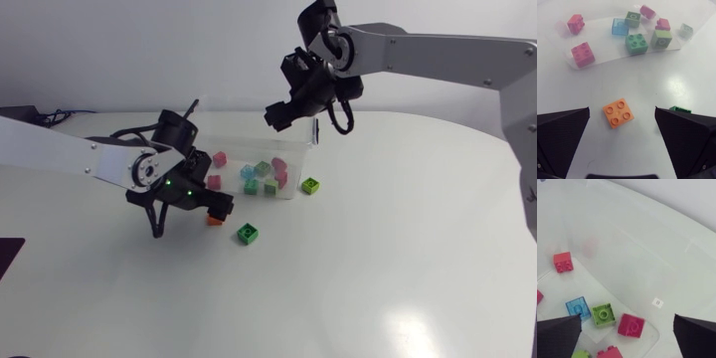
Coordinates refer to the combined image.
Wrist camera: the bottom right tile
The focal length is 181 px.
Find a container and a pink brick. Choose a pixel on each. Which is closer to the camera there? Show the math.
Container: at (645, 242), depth: about 19.4 cm
Pink brick: at (630, 325), depth: about 26.0 cm
Compare the depths: 19.4 < 26.0
Closer to the camera: container
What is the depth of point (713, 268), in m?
0.152
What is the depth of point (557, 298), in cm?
29.7
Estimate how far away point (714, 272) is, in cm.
15.3
